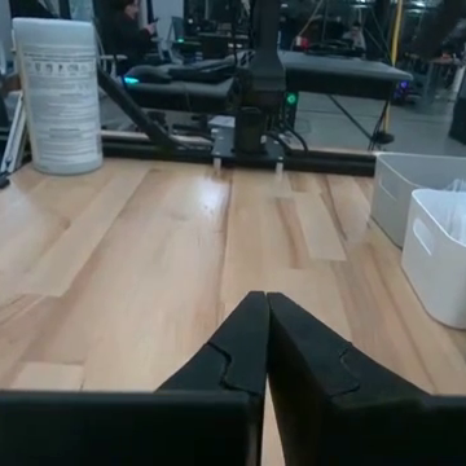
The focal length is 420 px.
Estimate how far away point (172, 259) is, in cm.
43.9
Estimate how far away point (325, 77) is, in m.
1.023
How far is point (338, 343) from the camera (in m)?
0.075
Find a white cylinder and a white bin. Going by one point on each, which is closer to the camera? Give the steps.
White cylinder: at (56, 44), depth ≈ 55.9 cm
White bin: at (444, 266), depth ≈ 35.3 cm
Comparison: 35.3 < 55.9
Answer: white bin
